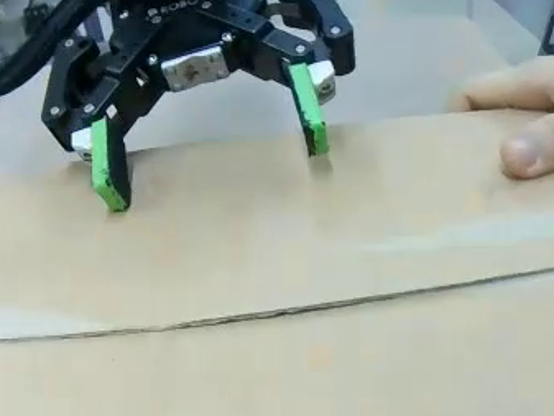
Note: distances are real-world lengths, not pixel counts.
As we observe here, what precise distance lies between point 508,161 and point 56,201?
0.665 ft

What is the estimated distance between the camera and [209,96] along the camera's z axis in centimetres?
58.4

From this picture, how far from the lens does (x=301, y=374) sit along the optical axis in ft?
0.567

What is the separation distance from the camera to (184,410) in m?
0.167

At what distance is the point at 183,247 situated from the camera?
0.226m

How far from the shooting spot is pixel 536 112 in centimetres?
28.8

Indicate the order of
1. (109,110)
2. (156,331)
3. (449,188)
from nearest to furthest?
(156,331), (449,188), (109,110)

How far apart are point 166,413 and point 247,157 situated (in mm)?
140

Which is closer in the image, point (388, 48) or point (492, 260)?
point (492, 260)

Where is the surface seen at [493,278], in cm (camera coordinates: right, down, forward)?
(7.3, 2.3, 19.2)

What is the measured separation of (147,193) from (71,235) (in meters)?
0.039

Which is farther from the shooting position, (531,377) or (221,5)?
(221,5)

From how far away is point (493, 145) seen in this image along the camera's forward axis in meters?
0.264

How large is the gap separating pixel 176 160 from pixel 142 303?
96 millimetres

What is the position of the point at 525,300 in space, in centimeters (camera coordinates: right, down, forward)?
(8.1, 2.9, 18.2)

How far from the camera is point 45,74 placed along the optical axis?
28.59 inches

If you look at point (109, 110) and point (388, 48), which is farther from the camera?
point (388, 48)

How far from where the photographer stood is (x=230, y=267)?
0.701 feet

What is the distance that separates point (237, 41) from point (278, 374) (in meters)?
0.178

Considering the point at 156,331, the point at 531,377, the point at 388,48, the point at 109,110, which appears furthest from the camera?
the point at 388,48

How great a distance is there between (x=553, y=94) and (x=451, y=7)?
3.000 metres

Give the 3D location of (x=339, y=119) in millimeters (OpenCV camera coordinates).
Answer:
(53, -78, 513)

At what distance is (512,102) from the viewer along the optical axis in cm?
29.3
